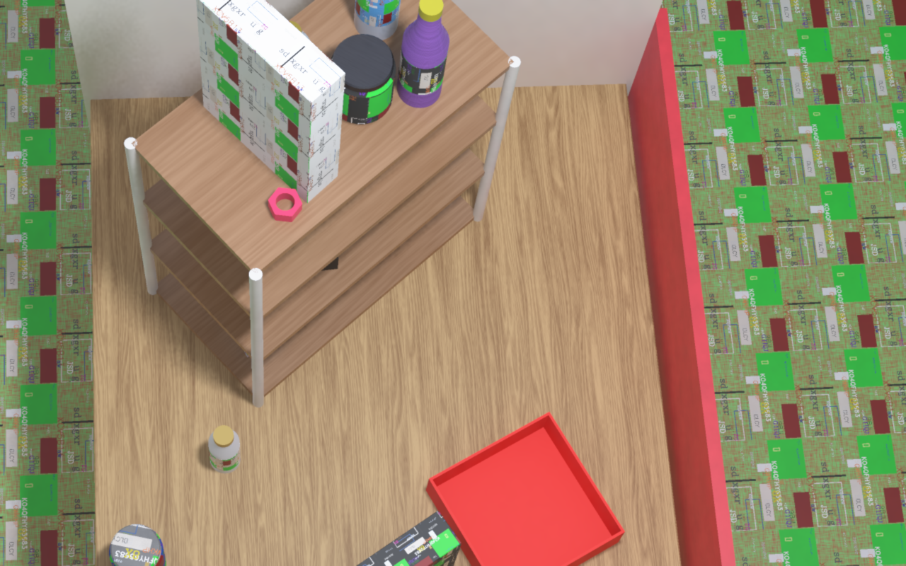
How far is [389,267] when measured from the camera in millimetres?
3239

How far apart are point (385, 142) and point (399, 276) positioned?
53.1cm

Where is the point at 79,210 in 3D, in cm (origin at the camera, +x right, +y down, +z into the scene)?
(-71.1, -13.8, 392.6)

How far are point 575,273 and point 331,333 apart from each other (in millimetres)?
403

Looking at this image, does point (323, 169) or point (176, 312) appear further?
point (176, 312)

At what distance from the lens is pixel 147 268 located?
3100 mm

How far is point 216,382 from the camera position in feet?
10.372

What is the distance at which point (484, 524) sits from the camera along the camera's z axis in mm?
3112

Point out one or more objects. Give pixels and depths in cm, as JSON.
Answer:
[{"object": "bin", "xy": [525, 501], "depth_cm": 313.0}, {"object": "box", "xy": [272, 90], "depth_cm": 248.6}]

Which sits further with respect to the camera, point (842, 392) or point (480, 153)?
point (842, 392)

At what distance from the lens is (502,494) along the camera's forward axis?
10.273 feet

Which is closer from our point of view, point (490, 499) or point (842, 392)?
point (490, 499)

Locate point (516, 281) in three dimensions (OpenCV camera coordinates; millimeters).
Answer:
(100, -2, 3261)

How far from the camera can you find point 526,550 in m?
3.103

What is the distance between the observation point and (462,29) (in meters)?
2.804

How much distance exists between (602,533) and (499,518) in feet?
0.520

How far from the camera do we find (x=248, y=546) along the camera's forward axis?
3.074 m

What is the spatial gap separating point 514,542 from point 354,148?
71.9cm
